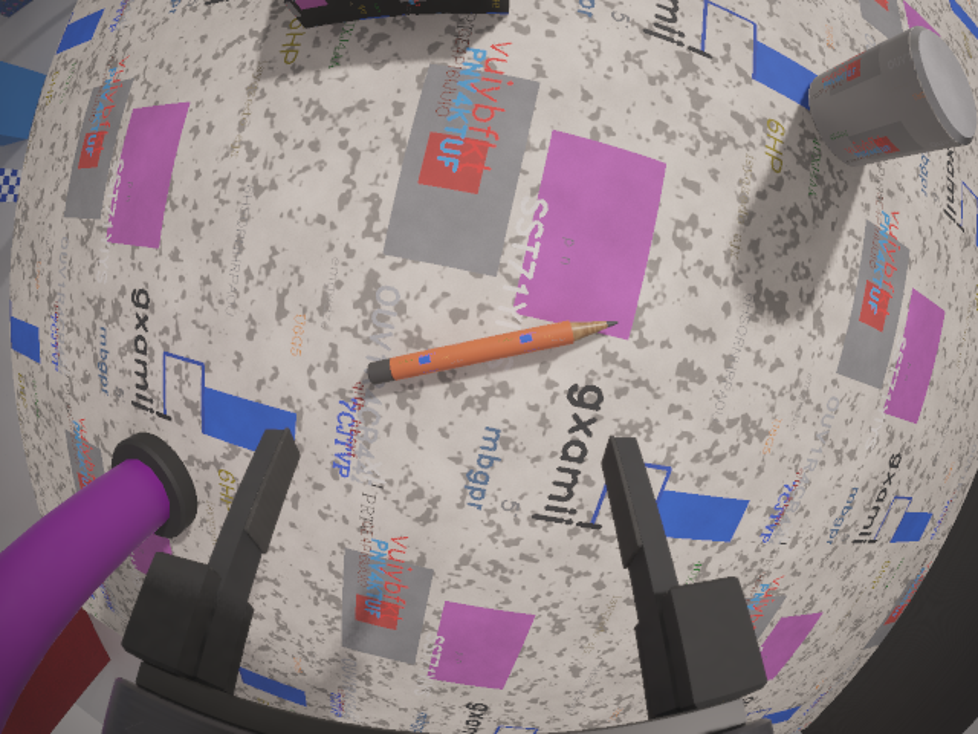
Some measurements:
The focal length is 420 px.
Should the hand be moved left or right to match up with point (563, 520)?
Right.
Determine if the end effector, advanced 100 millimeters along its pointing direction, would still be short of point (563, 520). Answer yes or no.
No.
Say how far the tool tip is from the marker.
119 millimeters.
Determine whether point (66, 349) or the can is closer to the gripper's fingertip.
The can.
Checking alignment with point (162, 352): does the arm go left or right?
Left.
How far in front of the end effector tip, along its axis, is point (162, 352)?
125 millimeters.
